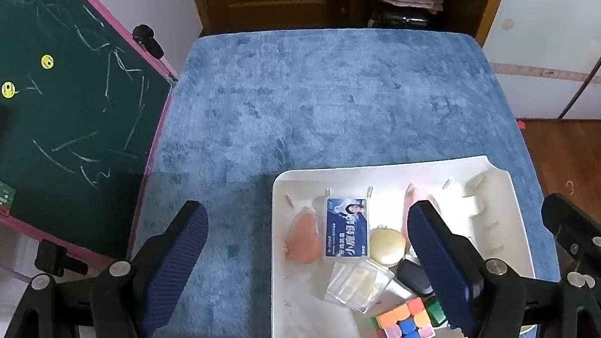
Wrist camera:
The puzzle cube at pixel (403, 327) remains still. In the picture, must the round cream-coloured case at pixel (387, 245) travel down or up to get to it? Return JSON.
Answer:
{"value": "down"}
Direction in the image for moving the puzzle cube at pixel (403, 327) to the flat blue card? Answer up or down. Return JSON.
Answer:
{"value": "up"}
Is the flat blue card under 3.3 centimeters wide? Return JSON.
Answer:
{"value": false}
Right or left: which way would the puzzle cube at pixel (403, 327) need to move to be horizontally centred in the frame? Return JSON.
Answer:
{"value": "left"}
